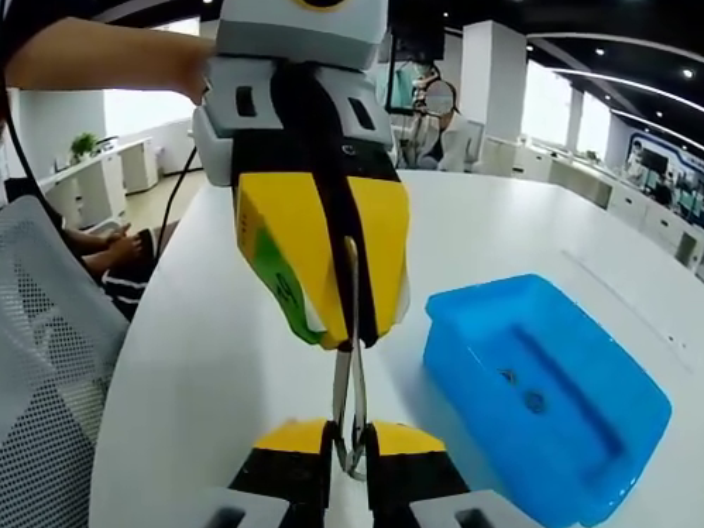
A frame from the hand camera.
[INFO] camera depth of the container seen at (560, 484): 0.080 m
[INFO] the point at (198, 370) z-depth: 0.182 m
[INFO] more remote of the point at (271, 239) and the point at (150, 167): the point at (150, 167)
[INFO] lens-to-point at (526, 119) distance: 3.904 m
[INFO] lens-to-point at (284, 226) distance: 0.072 m
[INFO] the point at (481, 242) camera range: 0.390 m
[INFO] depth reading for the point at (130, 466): 0.108 m
